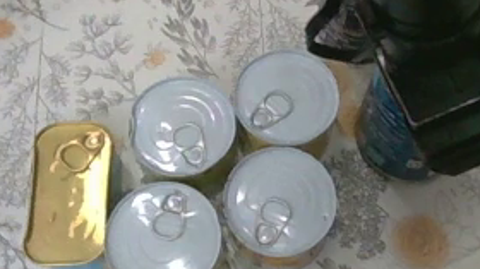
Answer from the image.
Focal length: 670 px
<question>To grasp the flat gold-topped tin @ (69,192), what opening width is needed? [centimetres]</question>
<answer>I'd estimate 5.6 cm.</answer>
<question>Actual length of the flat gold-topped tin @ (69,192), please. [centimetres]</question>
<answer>10.0 cm, roughly.</answer>
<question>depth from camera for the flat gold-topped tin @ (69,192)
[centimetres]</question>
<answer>45.1 cm or so.</answer>
